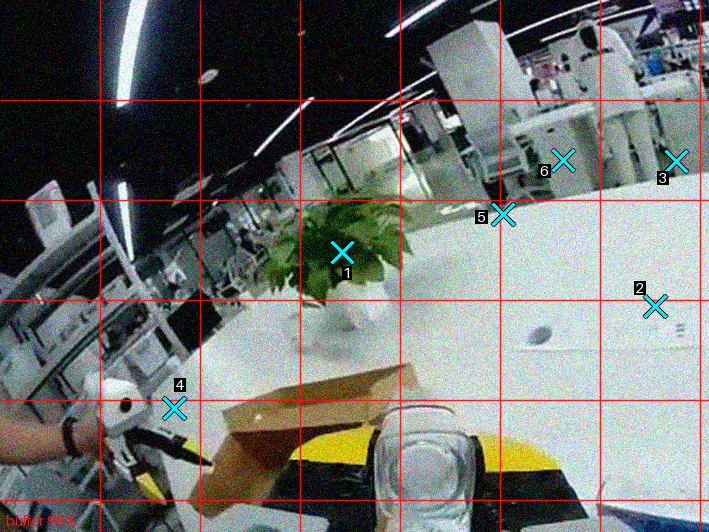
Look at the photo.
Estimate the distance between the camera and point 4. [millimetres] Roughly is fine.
around 1045 millimetres

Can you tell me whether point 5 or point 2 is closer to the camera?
point 2

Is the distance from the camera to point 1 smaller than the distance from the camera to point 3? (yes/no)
yes

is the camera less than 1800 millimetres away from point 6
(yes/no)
no

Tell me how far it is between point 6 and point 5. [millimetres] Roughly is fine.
around 2168 millimetres

